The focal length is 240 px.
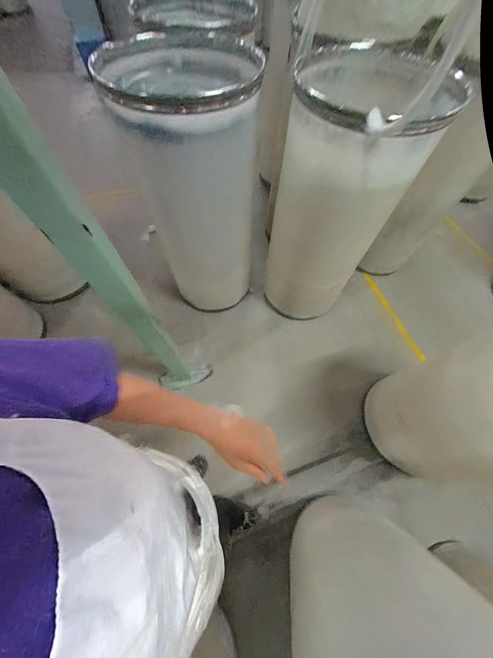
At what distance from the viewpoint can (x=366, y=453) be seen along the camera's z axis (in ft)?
3.996

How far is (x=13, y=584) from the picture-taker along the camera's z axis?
0.492ft

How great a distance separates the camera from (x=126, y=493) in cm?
23.7

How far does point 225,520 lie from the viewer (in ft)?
3.482

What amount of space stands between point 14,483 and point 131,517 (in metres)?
0.108

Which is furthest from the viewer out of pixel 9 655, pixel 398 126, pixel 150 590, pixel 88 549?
pixel 398 126

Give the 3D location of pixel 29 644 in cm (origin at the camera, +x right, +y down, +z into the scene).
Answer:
(-13.1, 19.1, 14.4)

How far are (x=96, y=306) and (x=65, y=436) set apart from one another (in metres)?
1.706

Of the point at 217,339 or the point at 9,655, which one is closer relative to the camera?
the point at 9,655

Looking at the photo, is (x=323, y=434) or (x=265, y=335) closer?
(x=323, y=434)

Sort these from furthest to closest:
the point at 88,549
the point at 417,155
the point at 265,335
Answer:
the point at 265,335 > the point at 417,155 > the point at 88,549

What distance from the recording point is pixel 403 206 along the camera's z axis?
55.44 inches

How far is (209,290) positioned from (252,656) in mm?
1679

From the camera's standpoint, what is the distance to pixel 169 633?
0.225 m

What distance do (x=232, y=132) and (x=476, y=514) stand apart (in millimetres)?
1716

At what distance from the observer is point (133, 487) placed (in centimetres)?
24.8

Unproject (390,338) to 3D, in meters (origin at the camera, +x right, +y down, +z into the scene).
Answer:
(0.911, 0.059, 1.506)

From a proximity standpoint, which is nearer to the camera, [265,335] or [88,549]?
[88,549]

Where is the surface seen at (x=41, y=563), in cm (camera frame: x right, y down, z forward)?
(-14.0, 16.0, 16.2)

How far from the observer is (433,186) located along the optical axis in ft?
4.274

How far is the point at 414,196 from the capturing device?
4.443 feet

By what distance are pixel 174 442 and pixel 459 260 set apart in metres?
2.502

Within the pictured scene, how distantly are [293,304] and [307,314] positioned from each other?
115 mm
